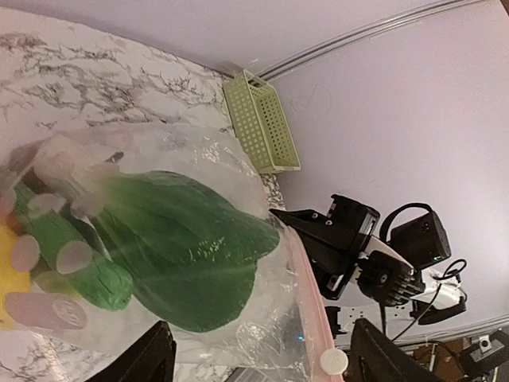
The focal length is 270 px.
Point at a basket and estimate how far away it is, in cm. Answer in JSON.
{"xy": [260, 125], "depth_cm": 66.8}
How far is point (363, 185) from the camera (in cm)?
77.6
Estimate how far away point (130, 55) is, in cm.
43.8
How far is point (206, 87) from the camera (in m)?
0.647
